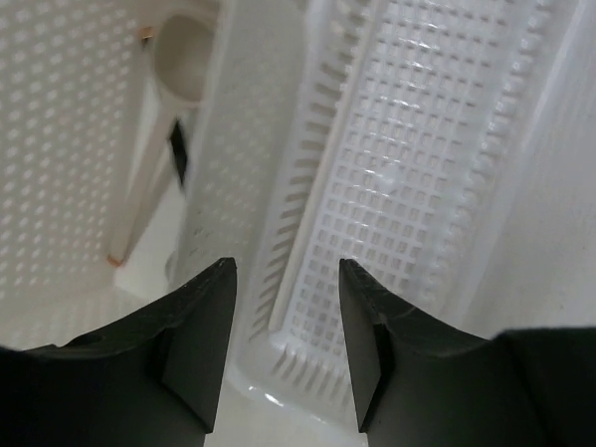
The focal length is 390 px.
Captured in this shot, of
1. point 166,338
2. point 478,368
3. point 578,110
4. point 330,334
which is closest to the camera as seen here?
point 478,368

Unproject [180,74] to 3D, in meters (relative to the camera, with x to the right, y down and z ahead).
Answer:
(-0.066, -0.083, 0.216)

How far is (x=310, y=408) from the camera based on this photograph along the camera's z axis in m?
0.213

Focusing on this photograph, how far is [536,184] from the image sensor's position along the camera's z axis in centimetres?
18.6

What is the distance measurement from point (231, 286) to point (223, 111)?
0.209 feet

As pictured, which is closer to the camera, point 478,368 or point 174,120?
point 478,368

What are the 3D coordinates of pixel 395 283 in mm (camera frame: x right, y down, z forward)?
(54, 33, 214)

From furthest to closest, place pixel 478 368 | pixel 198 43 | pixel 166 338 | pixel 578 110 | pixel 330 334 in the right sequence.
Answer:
pixel 330 334
pixel 198 43
pixel 578 110
pixel 166 338
pixel 478 368

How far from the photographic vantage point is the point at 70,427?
0.165 feet

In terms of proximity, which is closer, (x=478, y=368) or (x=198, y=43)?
(x=478, y=368)

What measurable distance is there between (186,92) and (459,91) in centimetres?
14.4

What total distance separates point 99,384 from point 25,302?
0.221 meters

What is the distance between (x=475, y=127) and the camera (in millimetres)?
188

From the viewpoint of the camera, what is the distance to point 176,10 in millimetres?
203

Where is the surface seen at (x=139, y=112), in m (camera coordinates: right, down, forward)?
(-0.102, -0.071, 0.251)

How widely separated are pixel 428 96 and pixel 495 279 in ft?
0.327

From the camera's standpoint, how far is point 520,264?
194 millimetres

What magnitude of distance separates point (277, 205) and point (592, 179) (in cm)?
14.8

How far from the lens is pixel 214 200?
0.494 ft

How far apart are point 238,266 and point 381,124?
10.3cm

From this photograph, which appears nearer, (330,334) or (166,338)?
(166,338)

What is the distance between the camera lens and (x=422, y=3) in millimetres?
187

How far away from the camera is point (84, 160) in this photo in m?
0.232
